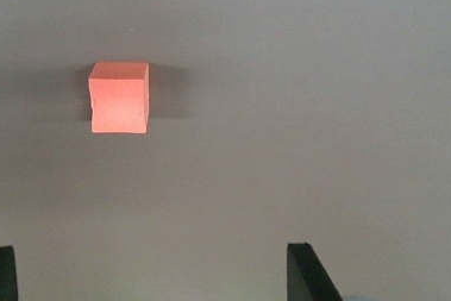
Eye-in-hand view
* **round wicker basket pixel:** not found
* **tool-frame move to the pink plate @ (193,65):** not visible
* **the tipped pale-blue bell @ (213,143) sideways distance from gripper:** tipped pale-blue bell not visible
